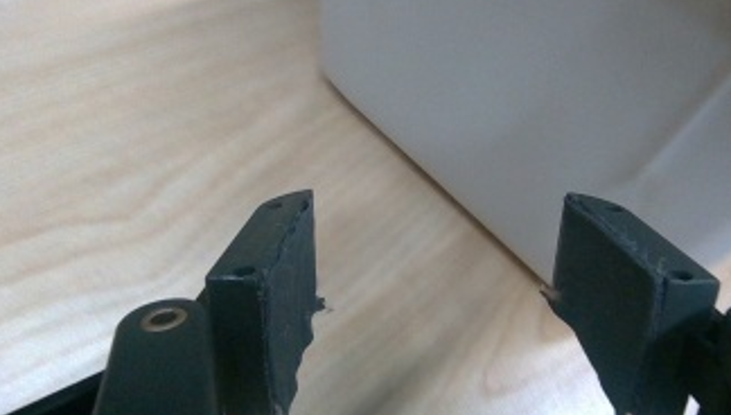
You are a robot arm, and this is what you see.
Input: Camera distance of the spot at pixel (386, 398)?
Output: 0.143 metres
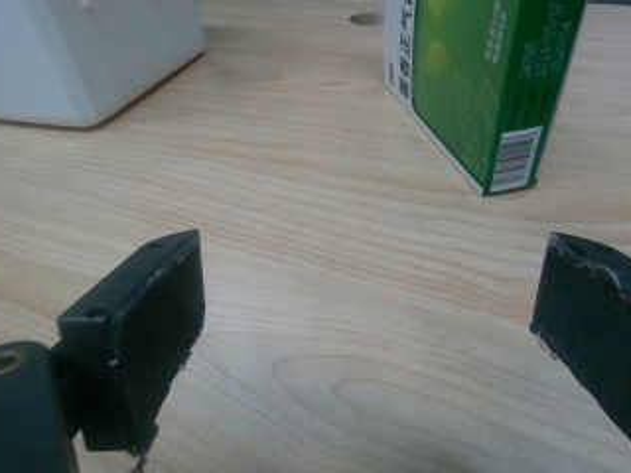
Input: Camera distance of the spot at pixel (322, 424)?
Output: 0.126 metres
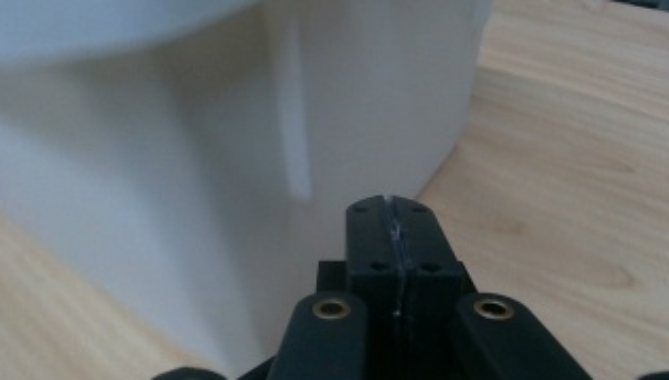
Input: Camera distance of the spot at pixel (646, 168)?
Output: 0.206 metres
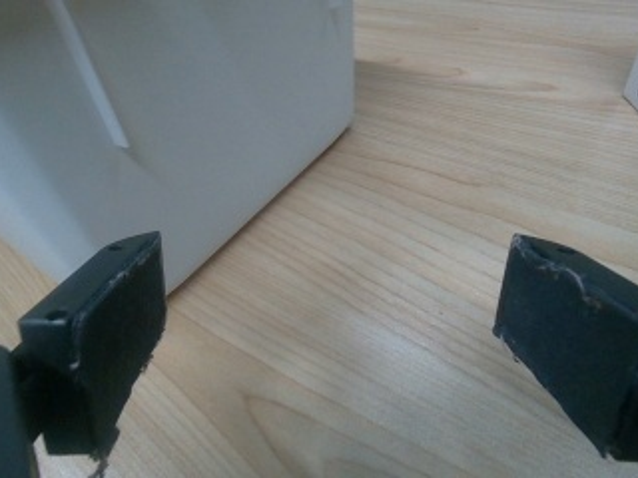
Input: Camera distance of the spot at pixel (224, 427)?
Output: 0.127 metres
